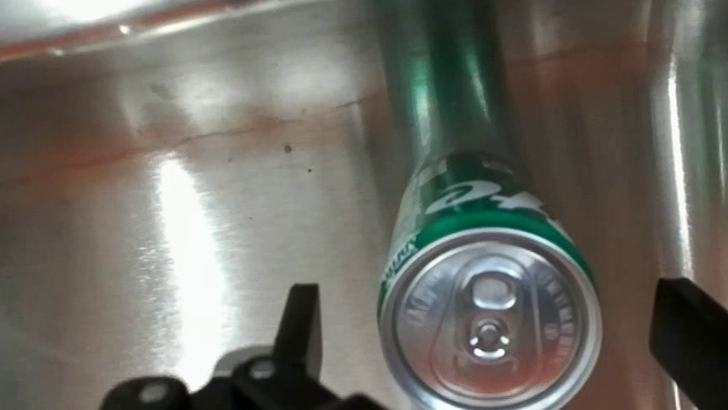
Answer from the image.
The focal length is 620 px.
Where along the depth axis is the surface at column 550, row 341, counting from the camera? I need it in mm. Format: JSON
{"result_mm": 159}
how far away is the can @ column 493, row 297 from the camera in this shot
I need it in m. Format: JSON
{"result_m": 0.159}
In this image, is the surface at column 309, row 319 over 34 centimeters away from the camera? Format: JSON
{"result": false}
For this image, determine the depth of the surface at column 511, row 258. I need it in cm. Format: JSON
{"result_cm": 15.6}
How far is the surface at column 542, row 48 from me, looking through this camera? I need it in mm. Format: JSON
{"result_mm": 227}
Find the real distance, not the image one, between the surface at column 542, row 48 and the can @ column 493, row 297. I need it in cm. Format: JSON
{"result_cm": 11.0}
